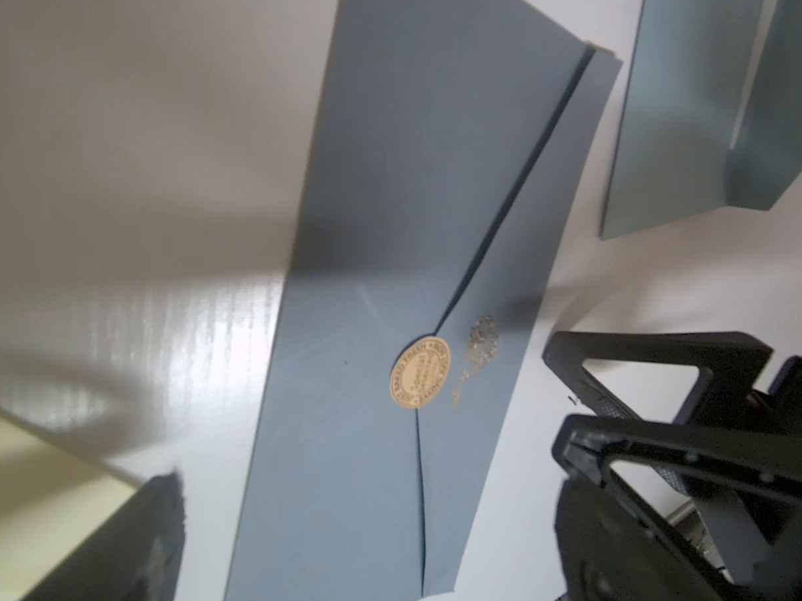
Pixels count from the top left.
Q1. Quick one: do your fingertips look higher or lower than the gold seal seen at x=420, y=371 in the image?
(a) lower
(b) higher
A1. (a) lower

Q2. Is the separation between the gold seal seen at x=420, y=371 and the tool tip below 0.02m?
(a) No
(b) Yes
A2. (a) No

